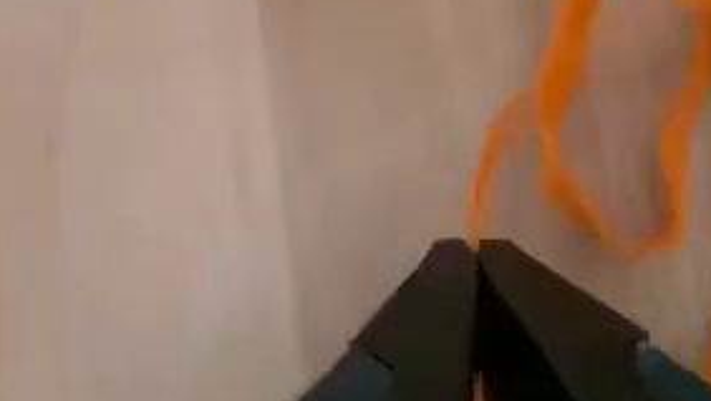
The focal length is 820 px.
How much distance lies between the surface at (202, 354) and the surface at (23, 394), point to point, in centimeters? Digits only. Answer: 2.8
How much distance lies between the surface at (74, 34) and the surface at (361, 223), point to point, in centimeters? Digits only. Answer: 5.5
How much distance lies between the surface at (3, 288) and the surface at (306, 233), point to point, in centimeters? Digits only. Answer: 4.7
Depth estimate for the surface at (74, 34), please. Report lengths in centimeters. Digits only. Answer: 13.0
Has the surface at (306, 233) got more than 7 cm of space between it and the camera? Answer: yes
